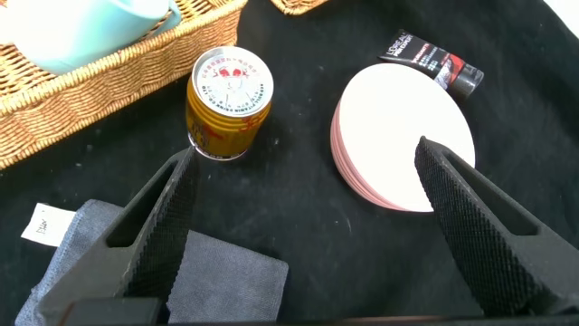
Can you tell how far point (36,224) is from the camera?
approximately 22.1 cm
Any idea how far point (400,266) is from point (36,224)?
approximately 32.5 cm
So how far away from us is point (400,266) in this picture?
approximately 30.0 cm
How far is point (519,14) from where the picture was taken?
approximately 53.2 cm
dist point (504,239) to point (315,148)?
approximately 24.6 cm
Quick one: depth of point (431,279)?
approximately 30.5 cm
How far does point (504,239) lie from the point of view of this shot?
approximately 7.3 cm
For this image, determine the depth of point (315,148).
approximately 31.6 cm
